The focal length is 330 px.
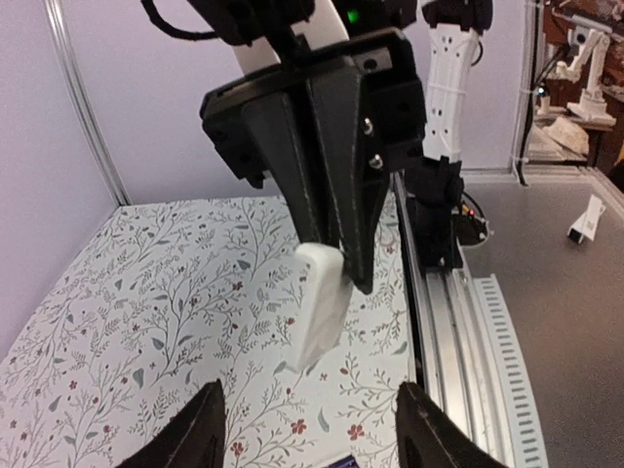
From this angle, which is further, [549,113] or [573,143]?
[549,113]

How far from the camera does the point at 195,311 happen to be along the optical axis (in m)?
0.48

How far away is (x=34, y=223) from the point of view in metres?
0.55

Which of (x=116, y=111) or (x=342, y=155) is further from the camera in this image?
(x=116, y=111)

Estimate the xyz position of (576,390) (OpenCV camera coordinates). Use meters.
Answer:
(0.322, 0.194, 0.278)

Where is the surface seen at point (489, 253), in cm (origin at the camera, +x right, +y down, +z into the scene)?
(29.2, 3.9, 48.5)

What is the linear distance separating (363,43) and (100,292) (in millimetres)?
618

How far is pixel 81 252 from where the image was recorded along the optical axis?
0.66 metres

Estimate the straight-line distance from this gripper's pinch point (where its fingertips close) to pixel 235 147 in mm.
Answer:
108

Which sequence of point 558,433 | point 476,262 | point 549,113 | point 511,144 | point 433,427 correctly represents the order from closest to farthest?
point 433,427, point 558,433, point 476,262, point 511,144, point 549,113

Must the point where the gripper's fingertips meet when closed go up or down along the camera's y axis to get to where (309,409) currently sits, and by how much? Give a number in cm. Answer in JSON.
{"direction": "down", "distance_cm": 15.1}

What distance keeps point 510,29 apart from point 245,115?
2.146 feet

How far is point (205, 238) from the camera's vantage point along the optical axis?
2.064 ft

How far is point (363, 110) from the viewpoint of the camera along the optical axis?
0.367ft

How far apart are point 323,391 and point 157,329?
27.2 centimetres

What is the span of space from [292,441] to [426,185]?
0.38 metres

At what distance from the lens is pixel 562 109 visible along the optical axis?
94.5 centimetres

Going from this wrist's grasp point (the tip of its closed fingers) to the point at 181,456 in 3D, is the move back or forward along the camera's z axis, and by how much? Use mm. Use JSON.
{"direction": "back", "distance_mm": 34}

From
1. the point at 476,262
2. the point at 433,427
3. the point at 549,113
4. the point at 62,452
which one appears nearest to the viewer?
the point at 433,427

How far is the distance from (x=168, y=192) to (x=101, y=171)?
202 millimetres

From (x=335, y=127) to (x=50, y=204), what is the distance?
0.77 meters

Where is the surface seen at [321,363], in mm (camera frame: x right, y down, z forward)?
(15, 164, 388)

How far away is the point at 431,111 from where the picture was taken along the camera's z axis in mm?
421

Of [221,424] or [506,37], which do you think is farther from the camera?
[506,37]

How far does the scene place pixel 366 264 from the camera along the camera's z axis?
0.10m

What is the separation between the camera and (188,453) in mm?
64

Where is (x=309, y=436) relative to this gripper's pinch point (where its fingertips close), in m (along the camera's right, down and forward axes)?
(0.000, 0.172, 0.220)
